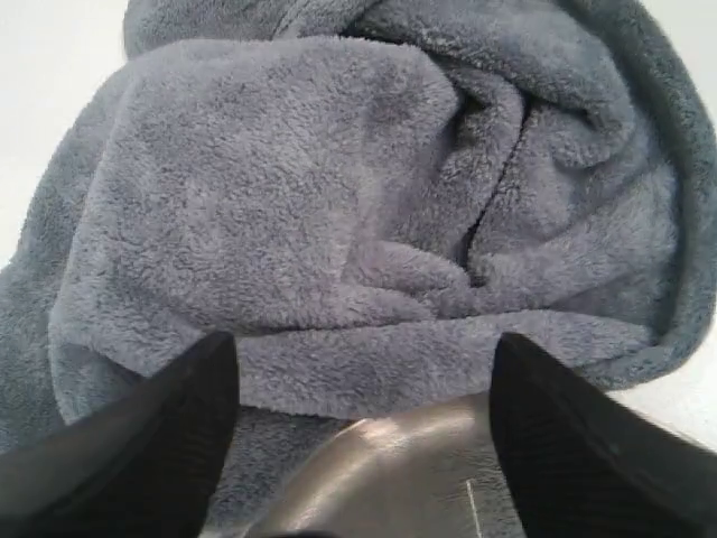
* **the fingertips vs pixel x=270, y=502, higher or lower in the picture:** Higher.
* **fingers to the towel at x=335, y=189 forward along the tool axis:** 9.2 cm.
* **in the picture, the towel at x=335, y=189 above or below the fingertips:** Above.
